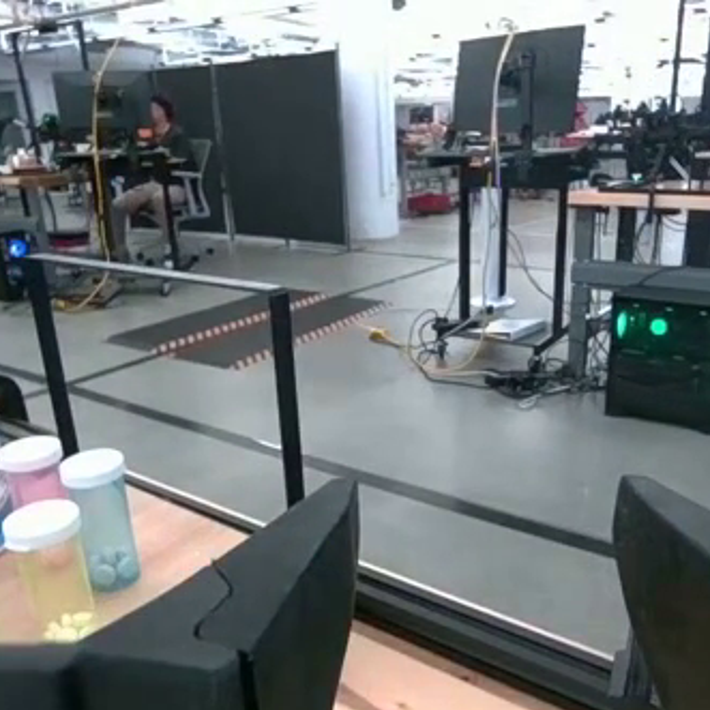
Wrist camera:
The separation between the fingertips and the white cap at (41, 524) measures 224 millimetres.
